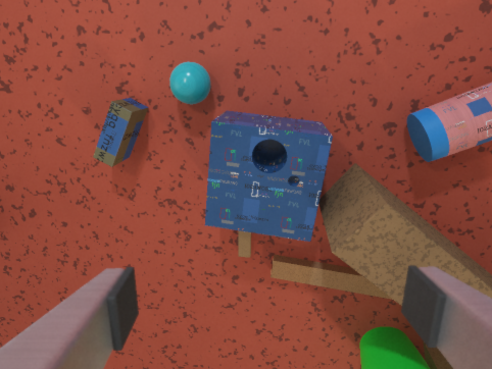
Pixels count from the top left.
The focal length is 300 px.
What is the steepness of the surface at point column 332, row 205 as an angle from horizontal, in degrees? 90
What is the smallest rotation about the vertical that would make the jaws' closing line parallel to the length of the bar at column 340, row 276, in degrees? 7
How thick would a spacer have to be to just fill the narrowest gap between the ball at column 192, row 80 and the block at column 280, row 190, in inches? 1.0
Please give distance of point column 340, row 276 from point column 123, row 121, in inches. 12.5
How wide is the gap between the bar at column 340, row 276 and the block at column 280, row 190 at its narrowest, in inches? 2.9
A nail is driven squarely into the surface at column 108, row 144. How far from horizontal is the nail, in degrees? 90
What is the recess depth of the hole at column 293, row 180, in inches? 0.3
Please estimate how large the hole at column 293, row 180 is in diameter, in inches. 0.4
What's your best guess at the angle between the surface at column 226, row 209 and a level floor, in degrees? 0
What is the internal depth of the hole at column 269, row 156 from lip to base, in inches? 1.7
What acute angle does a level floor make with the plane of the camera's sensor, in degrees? 22
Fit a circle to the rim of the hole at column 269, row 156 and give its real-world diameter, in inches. 1.3
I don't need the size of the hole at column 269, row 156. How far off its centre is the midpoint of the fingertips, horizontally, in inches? 0.6
